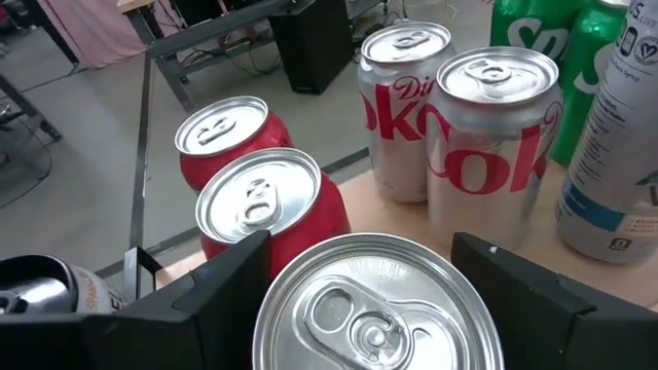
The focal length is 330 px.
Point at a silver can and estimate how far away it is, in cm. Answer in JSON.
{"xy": [345, 319], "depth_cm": 7.7}
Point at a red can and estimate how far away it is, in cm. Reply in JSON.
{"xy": [233, 127], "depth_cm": 17.7}
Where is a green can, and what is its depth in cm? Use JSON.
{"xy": [597, 26], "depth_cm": 19.4}
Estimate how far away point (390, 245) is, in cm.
8.7
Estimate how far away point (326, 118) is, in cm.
210.5
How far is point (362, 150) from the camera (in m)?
1.828
